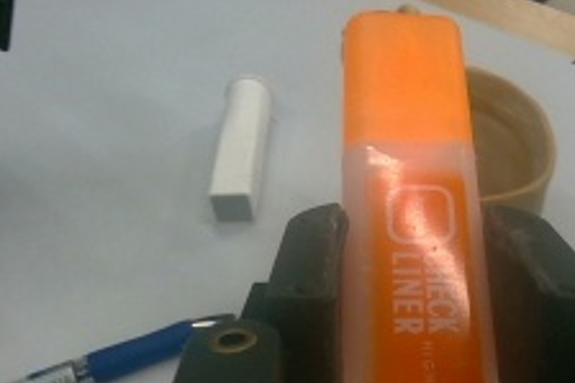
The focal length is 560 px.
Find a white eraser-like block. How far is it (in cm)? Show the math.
Position in the image: (240, 147)
Edges: (218, 146), (262, 152)
Span in the image = √((262 - 218)² + (152 - 146)²) = 44 px
True span ≈ 2.1 cm
Distance = focal length · true span / span in the image = 560 · 2.1 / 44 = 26.7 cm
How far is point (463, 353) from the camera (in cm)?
8.1
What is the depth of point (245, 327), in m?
0.07
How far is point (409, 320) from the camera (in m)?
0.08
